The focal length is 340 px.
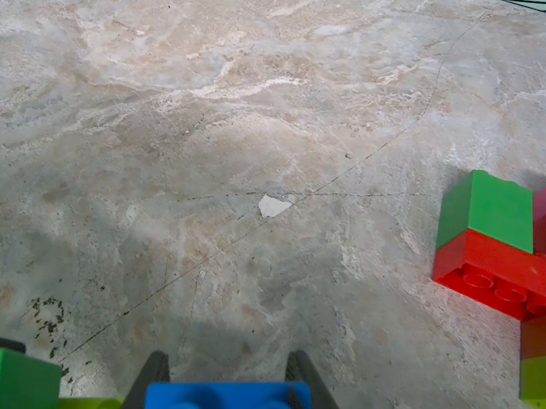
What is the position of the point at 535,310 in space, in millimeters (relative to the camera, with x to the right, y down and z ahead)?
(133, 50, 204)

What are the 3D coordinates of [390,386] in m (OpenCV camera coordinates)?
(0.056, 0.083, 0.187)

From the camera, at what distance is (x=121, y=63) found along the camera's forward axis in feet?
0.823

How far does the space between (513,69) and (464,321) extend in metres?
0.232

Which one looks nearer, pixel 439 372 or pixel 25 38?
pixel 439 372

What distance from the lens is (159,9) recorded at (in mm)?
287

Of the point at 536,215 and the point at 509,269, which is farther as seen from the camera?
the point at 536,215

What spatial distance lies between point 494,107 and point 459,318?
175 millimetres

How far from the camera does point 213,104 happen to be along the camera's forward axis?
0.248 metres

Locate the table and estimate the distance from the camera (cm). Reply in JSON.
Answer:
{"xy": [147, 88], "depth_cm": 24.4}

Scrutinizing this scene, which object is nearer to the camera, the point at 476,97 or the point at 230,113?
the point at 230,113

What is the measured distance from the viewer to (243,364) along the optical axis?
0.176m

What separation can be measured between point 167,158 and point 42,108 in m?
0.101

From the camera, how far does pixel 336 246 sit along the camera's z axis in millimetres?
216

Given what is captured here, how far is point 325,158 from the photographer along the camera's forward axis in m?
0.244

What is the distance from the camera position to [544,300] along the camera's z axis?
19.4 centimetres

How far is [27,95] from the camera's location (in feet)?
0.724

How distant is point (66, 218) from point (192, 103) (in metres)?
0.116
